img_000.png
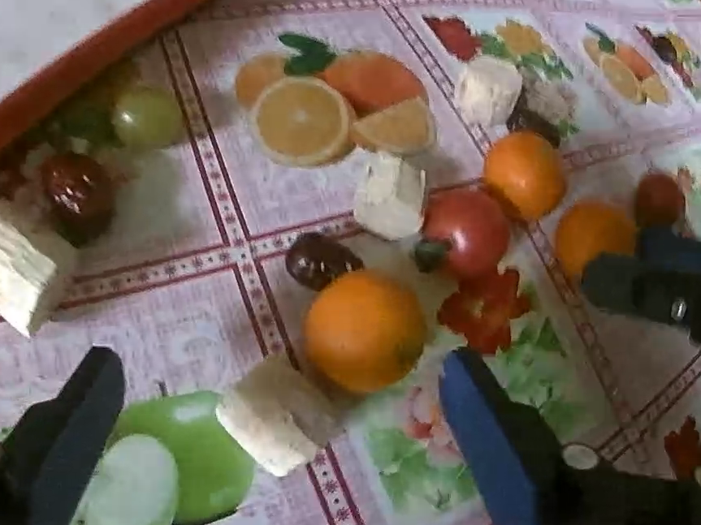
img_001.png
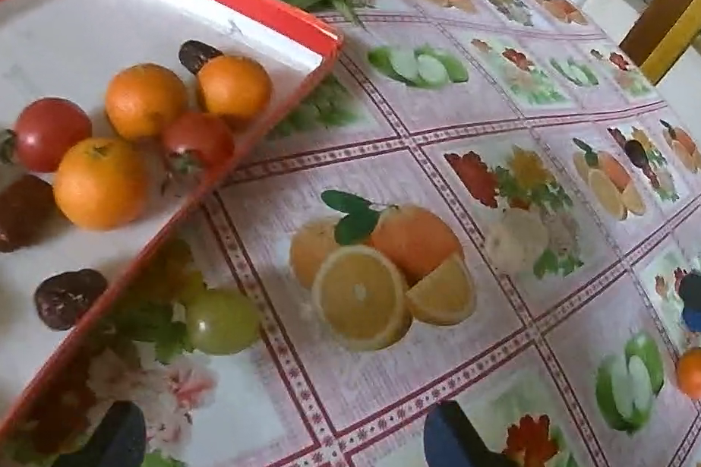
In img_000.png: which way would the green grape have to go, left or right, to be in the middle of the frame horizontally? right
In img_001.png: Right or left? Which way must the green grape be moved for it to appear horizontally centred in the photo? right
